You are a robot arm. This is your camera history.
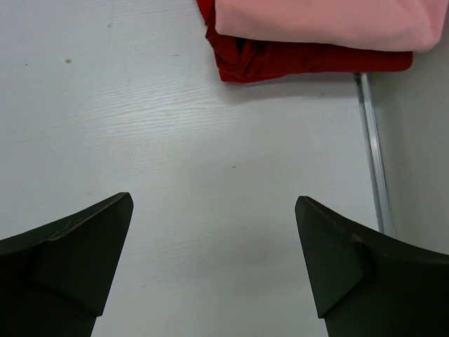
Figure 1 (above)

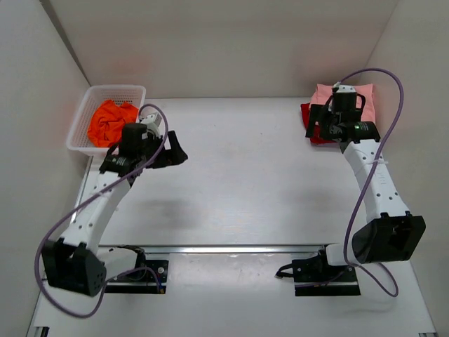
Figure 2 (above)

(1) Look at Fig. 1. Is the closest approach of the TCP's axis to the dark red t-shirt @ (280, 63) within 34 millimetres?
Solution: no
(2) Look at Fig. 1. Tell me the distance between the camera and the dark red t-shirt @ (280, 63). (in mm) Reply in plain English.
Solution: The camera's distance to the dark red t-shirt @ (280, 63) comes out to 304 millimetres.
